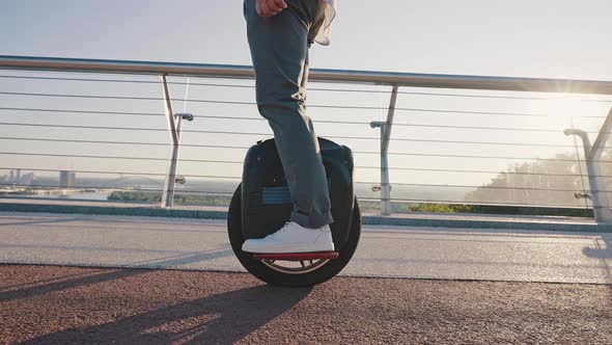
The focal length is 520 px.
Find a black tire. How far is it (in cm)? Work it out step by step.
Location: (284, 276)
Endpoints: (229, 242), (348, 262)
Size in the image = sqrt((348 - 229)^2 + (262 - 242)^2) = 121 px
True size ≈ 42.6 cm
Depth = focal length * true size / size in the image = 520 * 42.6 / 121 = 183.1 cm
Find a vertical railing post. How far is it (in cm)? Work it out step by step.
Location: (386, 154)
Endpoints: (384, 214), (393, 85)
Size in the image = sqrt((393 - 384)^2 + (214 - 85)^2) = 129 px
True size ≈ 96.1 cm
Depth = focal length * true size / size in the image = 520 * 96.1 / 129 = 387.4 cm
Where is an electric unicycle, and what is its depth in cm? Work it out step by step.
Location: (277, 208)
Endpoints: (273, 139), (298, 286)
Size in the image = sqrt((298 - 273)^2 + (286 - 139)^2) = 149 px
True size ≈ 51.8 cm
Depth = focal length * true size / size in the image = 520 * 51.8 / 149 = 180.8 cm
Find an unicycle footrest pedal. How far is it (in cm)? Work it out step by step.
Location: (297, 256)
Endpoints: (253, 257), (337, 256)
Size in the image = sqrt((337 - 253)^2 + (257 - 256)^2) = 84 px
True size ≈ 27.3 cm
Depth = focal length * true size / size in the image = 520 * 27.3 / 84 = 169.0 cm
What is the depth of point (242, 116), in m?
4.294
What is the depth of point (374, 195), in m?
3.931
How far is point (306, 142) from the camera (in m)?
1.713
